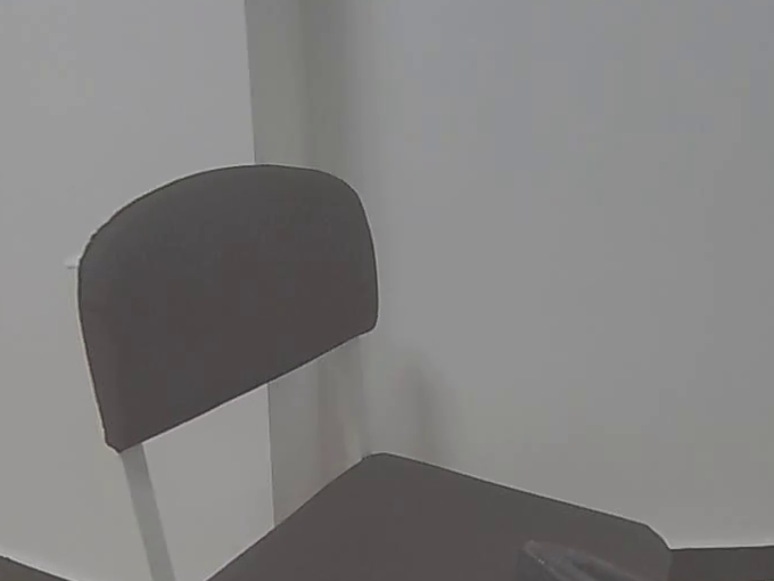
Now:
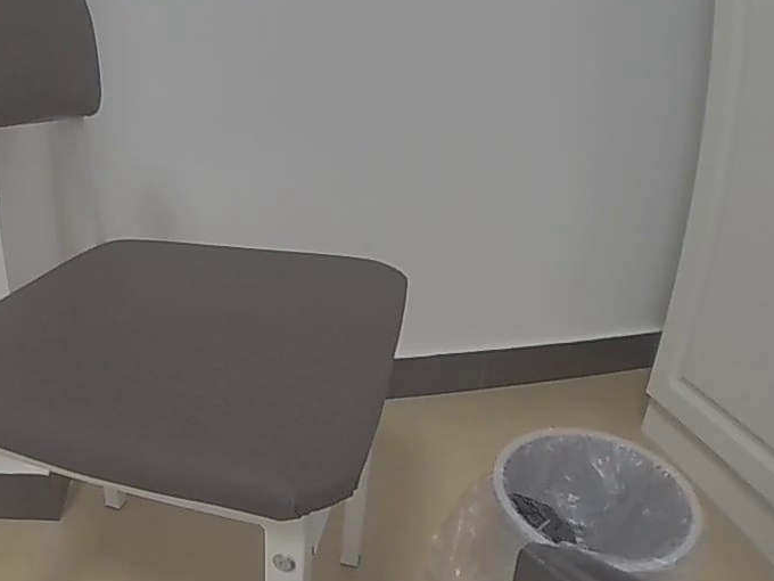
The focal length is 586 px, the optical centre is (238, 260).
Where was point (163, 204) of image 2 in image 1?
[425, 382]
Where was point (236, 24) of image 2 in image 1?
[512, 208]
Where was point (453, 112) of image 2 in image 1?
[737, 301]
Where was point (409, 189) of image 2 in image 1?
[681, 382]
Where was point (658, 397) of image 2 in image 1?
out of view
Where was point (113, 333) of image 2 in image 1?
out of view
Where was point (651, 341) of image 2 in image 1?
out of view
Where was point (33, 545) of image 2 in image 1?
out of view
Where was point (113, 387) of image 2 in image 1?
out of view
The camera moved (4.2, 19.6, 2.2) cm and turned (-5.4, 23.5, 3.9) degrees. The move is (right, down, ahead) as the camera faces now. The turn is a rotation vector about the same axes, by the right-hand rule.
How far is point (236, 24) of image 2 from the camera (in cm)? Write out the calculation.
Match in image 1: (512, 208)
Lens distortion: too large to triangulate
Estimated depth ~ 89.0 cm
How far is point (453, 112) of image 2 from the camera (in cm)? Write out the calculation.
Match in image 1: (737, 301)
Lens distortion: too large to triangulate
Estimated depth ~ 96.1 cm
